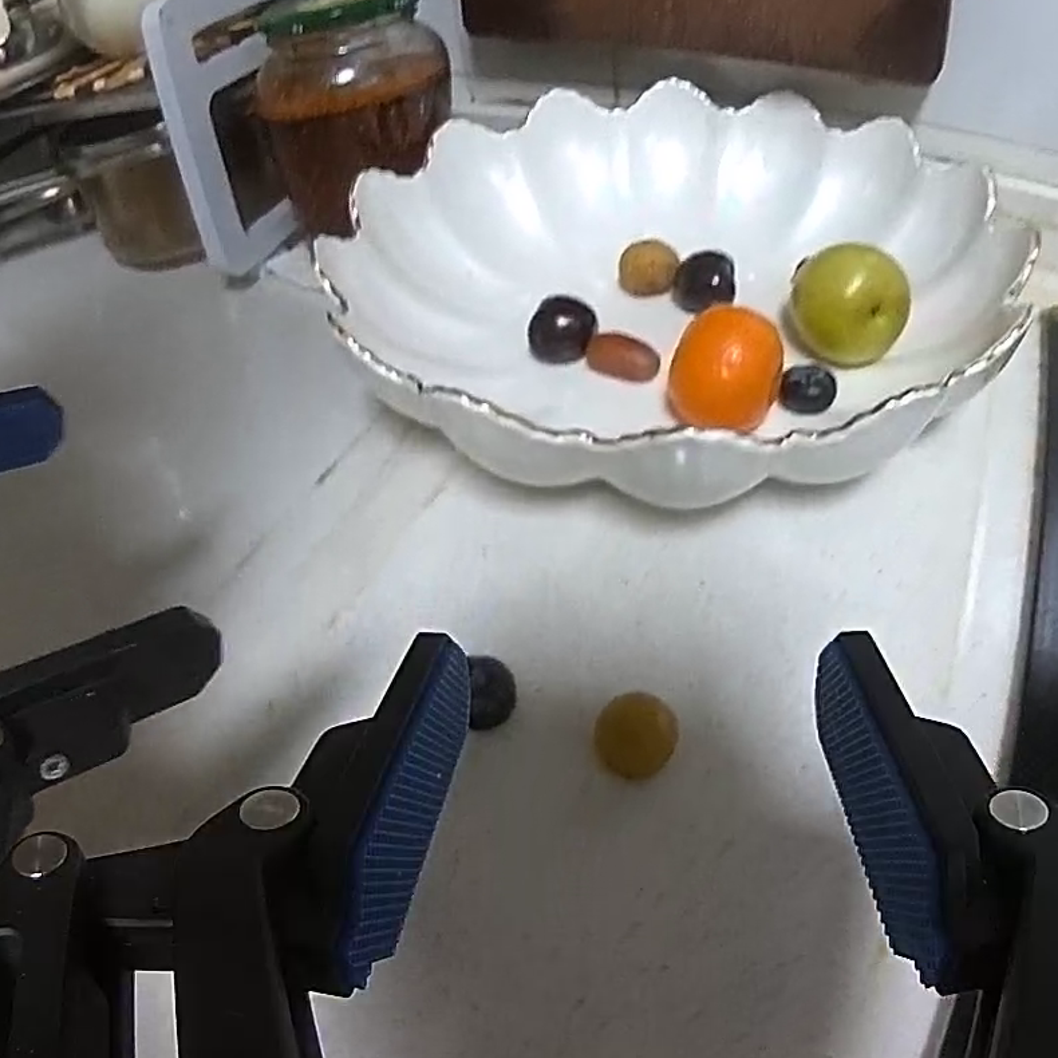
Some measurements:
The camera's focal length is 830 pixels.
If this image were split down the middle into two tiles, which tile would lack the green fruit at (x=848, y=295), left or right? left
Which side edge of the image does the green fruit at (x=848, y=295) manage to be nearer to than the brownish-yellow round fruit at (x=632, y=735), right or left? right
